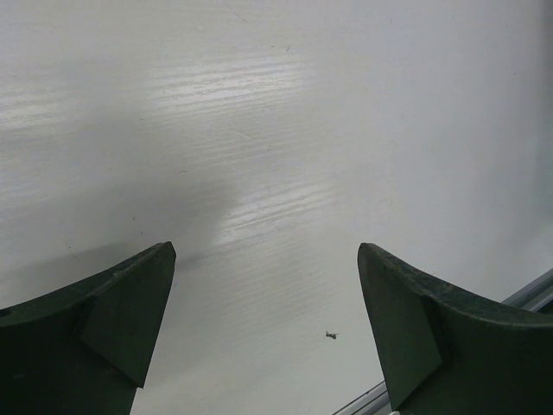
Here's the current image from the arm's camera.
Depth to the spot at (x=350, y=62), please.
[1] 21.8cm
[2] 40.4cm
[1]
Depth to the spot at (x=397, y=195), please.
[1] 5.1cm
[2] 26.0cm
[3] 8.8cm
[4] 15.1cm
[2]
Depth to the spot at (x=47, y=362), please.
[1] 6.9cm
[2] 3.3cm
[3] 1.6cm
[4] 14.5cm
[1]
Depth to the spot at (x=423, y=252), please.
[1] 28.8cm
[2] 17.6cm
[1]
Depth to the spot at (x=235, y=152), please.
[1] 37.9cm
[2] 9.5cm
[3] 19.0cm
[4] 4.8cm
[3]
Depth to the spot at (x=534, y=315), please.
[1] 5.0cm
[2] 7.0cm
[2]
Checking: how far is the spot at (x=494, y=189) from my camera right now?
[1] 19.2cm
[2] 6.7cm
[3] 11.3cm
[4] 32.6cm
[4]
